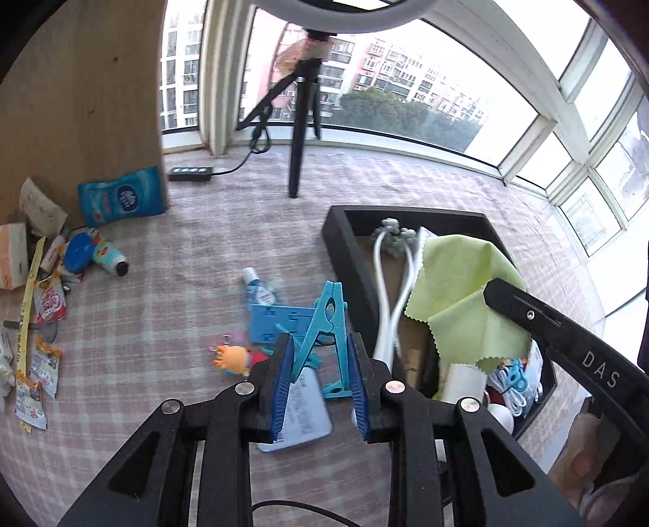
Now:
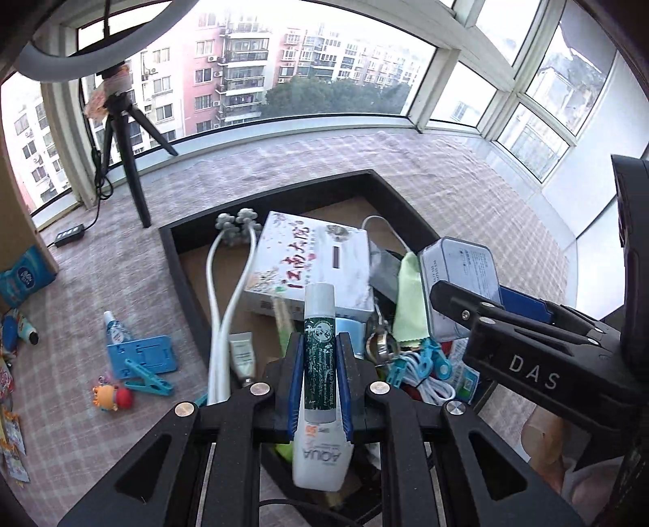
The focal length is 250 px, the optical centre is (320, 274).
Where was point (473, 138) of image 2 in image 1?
[541, 200]
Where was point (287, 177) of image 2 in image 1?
[417, 198]
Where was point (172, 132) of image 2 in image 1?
hidden
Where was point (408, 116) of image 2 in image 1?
[498, 168]
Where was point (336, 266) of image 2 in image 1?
hidden
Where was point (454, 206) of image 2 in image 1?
[527, 261]
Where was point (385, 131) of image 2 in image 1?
[482, 177]
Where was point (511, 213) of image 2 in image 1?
[563, 279]
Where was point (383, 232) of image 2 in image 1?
hidden
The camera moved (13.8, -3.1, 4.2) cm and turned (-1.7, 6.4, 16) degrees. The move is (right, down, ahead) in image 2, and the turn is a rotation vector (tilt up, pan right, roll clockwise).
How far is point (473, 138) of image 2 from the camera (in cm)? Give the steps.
In image 1: (541, 200)
Lens distortion: too large to triangulate
Depth by eye ≈ 89.3 cm
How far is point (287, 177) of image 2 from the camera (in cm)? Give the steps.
In image 1: (417, 198)
Lens distortion: too large to triangulate
Depth by eye ≈ 38.9 cm
